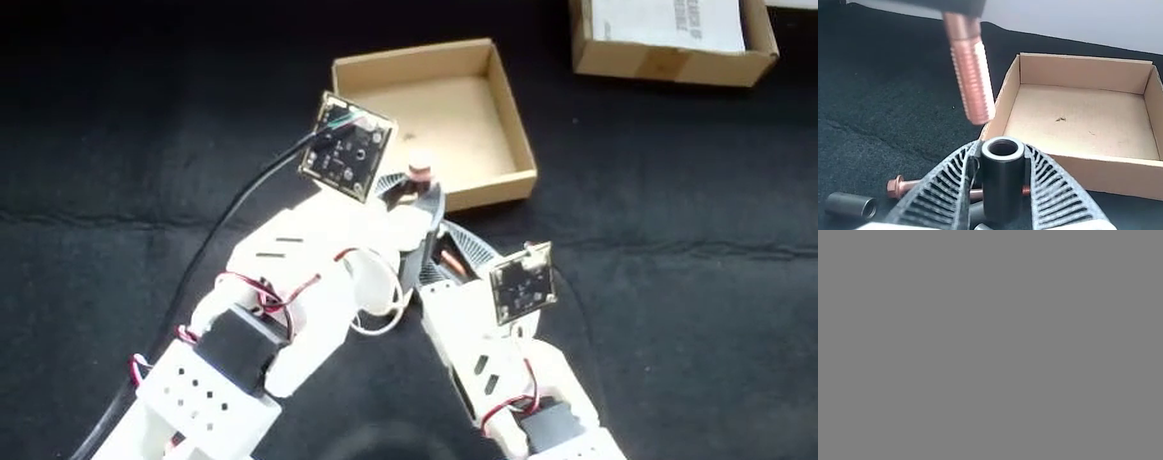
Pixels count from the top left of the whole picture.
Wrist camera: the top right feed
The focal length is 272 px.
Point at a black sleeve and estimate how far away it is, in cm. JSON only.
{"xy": [1002, 176], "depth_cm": 11.6}
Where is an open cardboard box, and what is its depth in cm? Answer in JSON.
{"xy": [1082, 110], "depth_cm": 31.3}
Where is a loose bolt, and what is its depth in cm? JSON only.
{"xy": [899, 186], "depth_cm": 22.8}
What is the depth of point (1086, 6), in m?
0.405
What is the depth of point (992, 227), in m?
0.211
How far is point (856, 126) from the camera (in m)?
0.320
